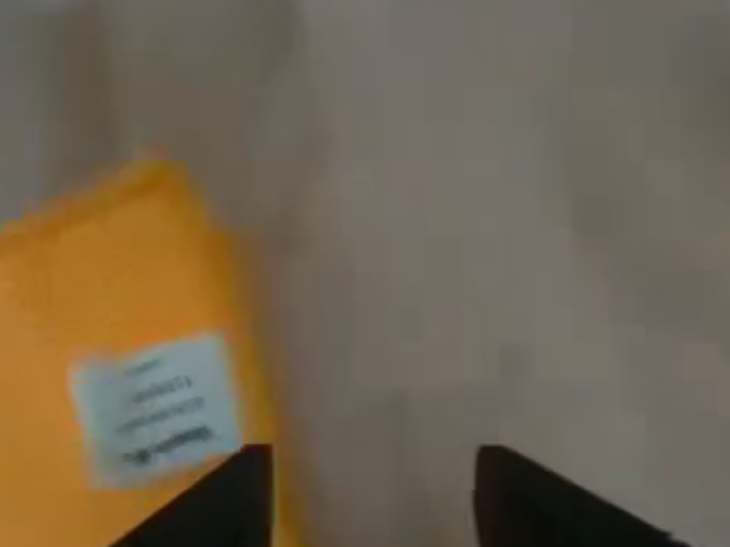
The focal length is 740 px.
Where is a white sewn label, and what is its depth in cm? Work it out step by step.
Location: (152, 408)
Opposite edges: (81, 430), (235, 394)
Size in the image = √((235 − 81)² + (430 − 394)²) = 158 px
Actual size ≈ 2.9 cm
Depth = focal length × actual size ÷ size in the image = 740 × 2.9 ÷ 158 = 13.6 cm
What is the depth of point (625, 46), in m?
0.153
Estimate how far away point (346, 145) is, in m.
0.152
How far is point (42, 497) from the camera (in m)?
0.134
